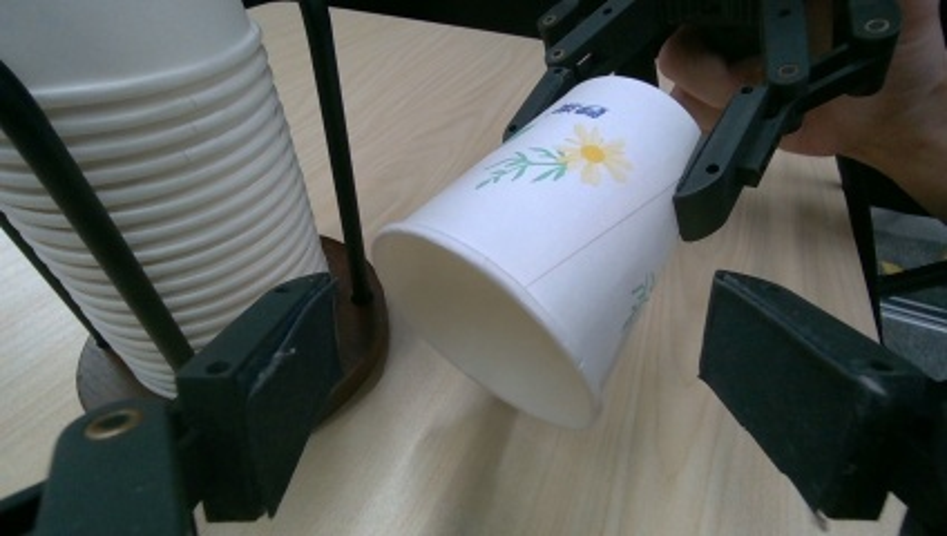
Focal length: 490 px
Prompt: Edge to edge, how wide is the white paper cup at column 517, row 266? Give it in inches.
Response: 2.1

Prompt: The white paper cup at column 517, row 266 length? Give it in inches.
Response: 3.5

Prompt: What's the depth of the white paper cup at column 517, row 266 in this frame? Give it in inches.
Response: 3.7

